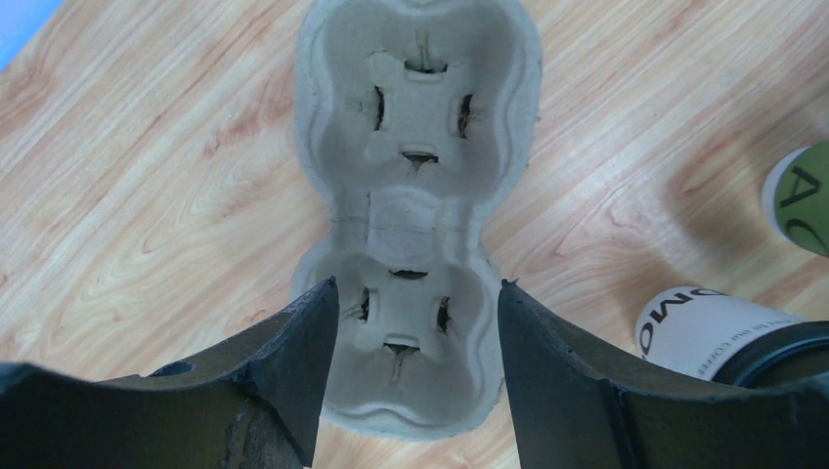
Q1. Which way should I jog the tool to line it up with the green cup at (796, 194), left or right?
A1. right

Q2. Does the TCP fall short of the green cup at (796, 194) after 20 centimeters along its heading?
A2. Nope

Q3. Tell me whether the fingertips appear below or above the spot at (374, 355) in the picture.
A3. Above

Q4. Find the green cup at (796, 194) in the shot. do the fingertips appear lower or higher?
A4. Lower

